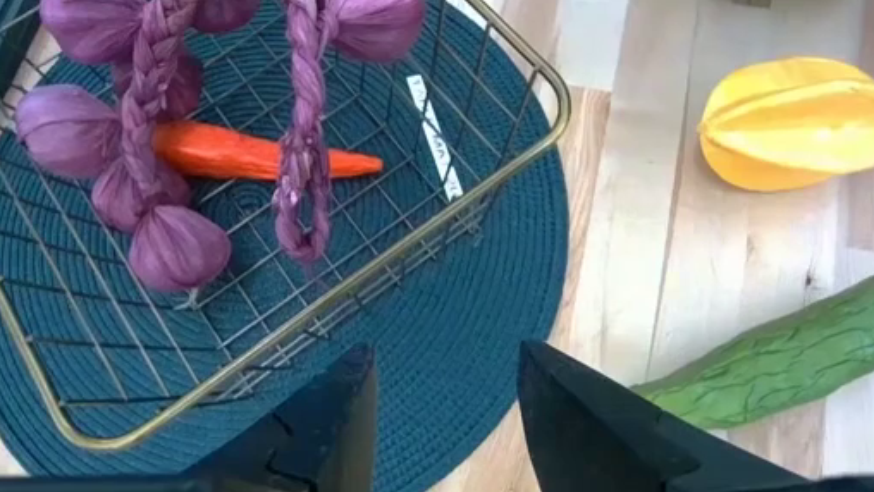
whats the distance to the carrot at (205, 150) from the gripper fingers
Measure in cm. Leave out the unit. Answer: 26.6
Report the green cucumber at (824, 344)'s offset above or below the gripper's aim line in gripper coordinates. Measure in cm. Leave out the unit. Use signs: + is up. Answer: -6.8
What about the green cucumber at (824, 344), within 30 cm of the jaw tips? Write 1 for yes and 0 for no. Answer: 1
